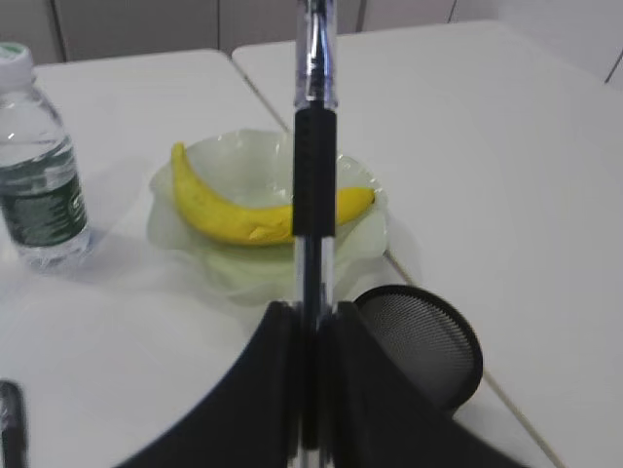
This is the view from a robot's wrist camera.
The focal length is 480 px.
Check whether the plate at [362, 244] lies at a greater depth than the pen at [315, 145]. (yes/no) Yes
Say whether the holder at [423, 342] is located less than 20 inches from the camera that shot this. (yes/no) Yes
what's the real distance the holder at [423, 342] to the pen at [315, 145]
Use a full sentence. The distance from the holder at [423, 342] to the pen at [315, 145] is 10.2 inches.
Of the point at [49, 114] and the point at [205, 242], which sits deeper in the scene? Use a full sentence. Measured from the camera, the farther of the point at [49, 114] and the point at [205, 242] is the point at [205, 242].
